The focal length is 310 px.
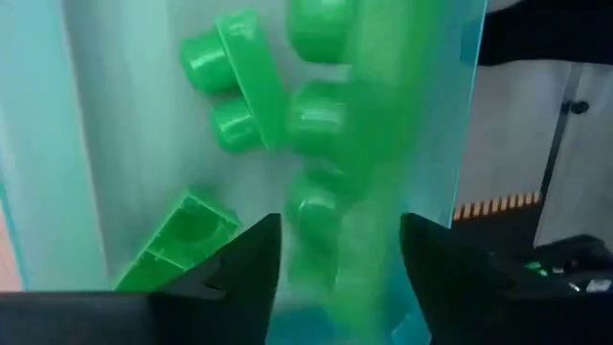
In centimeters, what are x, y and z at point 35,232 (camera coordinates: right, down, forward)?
(-13.7, 2.9, 15.4)

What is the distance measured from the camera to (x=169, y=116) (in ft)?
0.528

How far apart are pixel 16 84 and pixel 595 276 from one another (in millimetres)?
466

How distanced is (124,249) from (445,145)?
185mm

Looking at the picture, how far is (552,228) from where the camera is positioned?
1799 millimetres

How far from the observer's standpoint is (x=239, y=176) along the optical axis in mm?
184

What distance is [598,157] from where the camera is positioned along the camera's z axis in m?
1.748

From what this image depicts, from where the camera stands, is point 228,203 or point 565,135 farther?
point 565,135

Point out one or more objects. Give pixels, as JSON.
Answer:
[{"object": "blurred long green brick", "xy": [346, 172]}]

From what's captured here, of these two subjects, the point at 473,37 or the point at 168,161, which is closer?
the point at 473,37

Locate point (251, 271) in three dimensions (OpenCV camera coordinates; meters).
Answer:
(-0.014, 0.023, 0.074)

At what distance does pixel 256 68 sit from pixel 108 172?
9.4cm

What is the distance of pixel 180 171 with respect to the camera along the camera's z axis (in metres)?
0.171

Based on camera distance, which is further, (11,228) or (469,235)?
(469,235)

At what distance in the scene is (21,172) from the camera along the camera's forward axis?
0.476 ft

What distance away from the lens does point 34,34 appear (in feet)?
0.439

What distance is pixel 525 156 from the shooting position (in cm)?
154.6

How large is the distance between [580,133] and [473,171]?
728 mm
